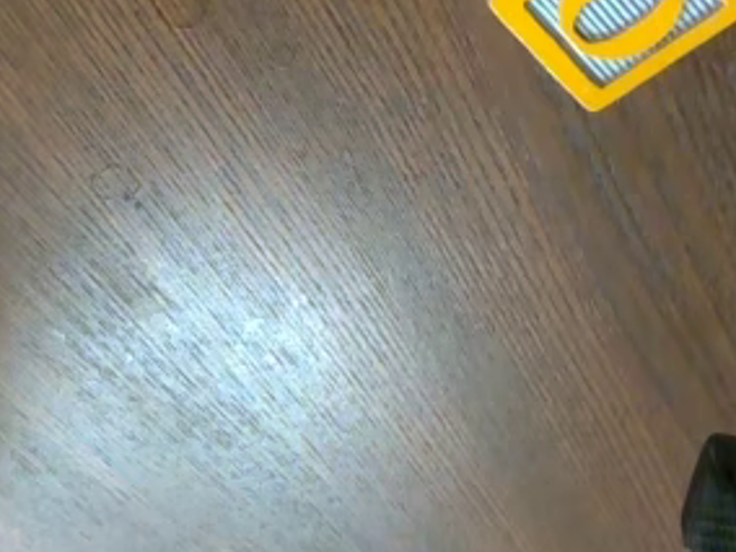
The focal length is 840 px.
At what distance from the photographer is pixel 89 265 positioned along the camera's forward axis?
21.5cm

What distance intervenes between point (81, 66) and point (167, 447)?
5.29 inches

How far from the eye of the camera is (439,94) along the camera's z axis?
0.603ft

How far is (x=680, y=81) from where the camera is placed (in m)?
0.184

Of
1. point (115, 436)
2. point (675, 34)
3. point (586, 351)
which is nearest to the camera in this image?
point (675, 34)

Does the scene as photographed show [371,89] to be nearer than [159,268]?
Yes

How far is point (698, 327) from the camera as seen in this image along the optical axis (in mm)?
231

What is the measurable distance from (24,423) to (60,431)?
0.012 meters

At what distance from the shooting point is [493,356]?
23.7cm

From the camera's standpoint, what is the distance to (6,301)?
0.733 feet

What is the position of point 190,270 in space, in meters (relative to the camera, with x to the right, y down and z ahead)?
(-0.047, -0.001, 0.216)

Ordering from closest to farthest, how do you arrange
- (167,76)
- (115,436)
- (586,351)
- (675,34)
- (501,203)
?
(675,34) → (167,76) → (501,203) → (586,351) → (115,436)

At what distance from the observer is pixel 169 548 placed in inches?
11.99

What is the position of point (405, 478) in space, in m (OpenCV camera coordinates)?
(0.010, 0.063, 0.274)

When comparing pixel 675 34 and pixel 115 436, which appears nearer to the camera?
pixel 675 34

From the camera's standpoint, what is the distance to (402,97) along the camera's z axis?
0.184m

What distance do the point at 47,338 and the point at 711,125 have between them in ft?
0.578

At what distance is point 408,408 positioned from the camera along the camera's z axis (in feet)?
0.828

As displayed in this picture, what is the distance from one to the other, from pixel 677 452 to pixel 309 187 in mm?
139

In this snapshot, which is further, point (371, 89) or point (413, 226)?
point (413, 226)

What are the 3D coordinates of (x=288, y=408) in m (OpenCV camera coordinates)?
(-0.024, 0.039, 0.252)

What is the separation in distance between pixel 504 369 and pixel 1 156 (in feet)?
0.472

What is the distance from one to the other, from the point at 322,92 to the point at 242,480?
5.75 inches
